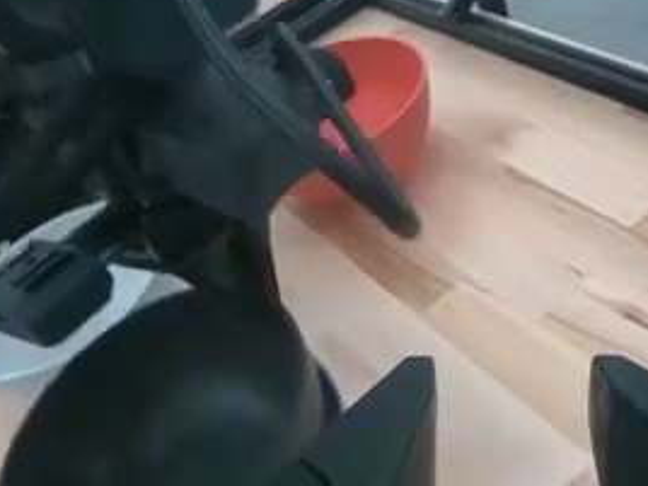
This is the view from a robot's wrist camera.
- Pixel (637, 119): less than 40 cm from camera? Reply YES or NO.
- NO
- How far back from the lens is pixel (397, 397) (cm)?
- It's 9.0 cm away.
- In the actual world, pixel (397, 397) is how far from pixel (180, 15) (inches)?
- Around 7.0 in.
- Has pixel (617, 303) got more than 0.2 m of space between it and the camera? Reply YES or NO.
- YES
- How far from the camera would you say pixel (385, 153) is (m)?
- The camera is 0.540 m from pixel (385, 153).
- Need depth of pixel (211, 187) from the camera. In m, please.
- I'd say 0.296 m.
